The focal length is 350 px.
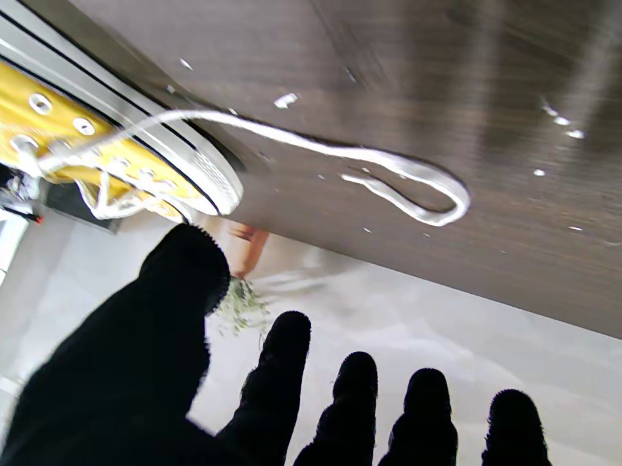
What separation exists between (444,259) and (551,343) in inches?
8.79

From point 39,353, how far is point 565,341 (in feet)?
3.456

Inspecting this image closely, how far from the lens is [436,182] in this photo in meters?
0.197

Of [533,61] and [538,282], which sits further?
[538,282]

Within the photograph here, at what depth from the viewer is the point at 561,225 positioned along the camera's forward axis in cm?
19.6

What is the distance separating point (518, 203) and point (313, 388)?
1.545 feet

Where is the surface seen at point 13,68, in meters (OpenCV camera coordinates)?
(-0.148, -0.082, 0.185)

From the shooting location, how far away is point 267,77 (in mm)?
172

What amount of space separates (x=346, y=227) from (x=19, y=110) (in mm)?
307

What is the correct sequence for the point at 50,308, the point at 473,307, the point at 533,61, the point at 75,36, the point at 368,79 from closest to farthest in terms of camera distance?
the point at 533,61
the point at 368,79
the point at 75,36
the point at 473,307
the point at 50,308

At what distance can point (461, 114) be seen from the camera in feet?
0.451

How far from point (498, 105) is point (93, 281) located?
922 millimetres

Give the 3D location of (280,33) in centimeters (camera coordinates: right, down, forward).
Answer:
(-1.1, -7.4, 13.5)

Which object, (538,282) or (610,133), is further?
(538,282)

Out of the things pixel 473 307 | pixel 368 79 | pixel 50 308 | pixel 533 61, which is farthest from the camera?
pixel 50 308

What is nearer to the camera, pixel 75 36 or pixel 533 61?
pixel 533 61

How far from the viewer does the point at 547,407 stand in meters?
0.435

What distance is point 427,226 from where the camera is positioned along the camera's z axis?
297 mm

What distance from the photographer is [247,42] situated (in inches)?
5.91

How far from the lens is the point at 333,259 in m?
0.614

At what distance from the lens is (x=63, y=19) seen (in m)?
0.201

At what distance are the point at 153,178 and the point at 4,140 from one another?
0.337 ft

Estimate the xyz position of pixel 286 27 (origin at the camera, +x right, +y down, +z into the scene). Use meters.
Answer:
(-0.009, -0.073, 0.131)
